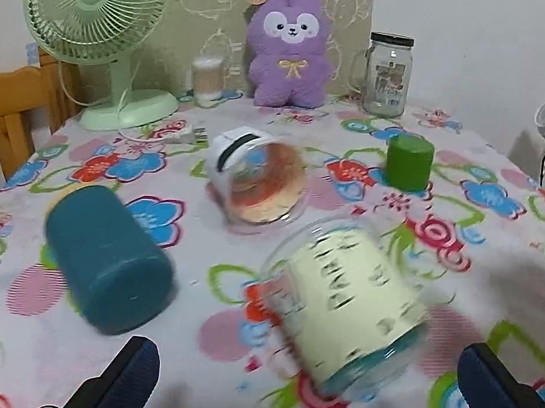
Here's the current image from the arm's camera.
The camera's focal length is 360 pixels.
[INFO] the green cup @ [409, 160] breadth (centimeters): 5
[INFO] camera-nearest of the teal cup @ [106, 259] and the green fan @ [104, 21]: teal cup
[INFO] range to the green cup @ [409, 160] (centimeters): 35
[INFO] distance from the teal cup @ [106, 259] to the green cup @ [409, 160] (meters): 0.29
